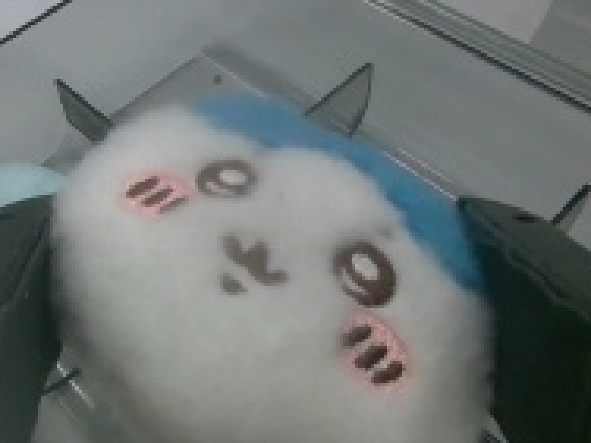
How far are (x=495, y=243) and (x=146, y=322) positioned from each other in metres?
0.042

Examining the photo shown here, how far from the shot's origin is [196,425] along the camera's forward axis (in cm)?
7.3

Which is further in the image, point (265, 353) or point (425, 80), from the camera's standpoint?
point (425, 80)

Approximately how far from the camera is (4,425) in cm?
6.6

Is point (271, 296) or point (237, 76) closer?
point (271, 296)

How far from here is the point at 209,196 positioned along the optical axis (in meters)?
0.081

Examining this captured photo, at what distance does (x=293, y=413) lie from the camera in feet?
0.241

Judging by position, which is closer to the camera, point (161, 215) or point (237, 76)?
point (161, 215)

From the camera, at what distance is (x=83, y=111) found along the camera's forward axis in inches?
6.91

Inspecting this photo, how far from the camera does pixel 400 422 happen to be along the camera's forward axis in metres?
0.077

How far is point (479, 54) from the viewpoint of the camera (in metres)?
0.154

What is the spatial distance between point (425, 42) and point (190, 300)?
0.351 ft

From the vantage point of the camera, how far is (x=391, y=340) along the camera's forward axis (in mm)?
79

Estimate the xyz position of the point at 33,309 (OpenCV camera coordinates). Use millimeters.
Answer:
(-30, 10, 75)

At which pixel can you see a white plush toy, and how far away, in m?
(268,296), 0.076 m

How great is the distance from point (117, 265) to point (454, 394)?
0.135 ft

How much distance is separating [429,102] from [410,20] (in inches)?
1.01

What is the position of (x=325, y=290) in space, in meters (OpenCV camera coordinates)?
(0.003, 0.008, 0.078)
